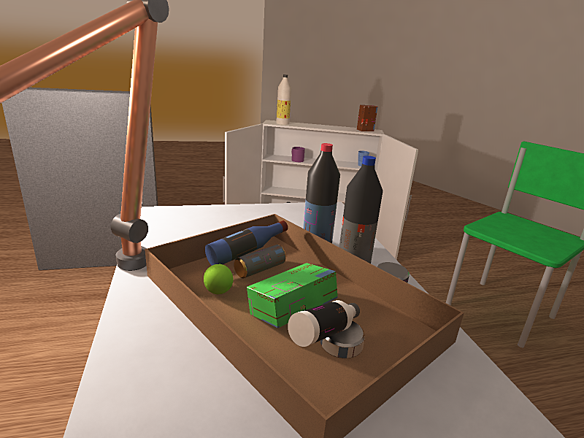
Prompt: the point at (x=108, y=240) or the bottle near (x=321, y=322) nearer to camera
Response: the bottle near (x=321, y=322)

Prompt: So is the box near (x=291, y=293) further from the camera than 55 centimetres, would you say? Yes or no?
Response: yes

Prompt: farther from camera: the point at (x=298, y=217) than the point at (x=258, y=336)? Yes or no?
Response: yes

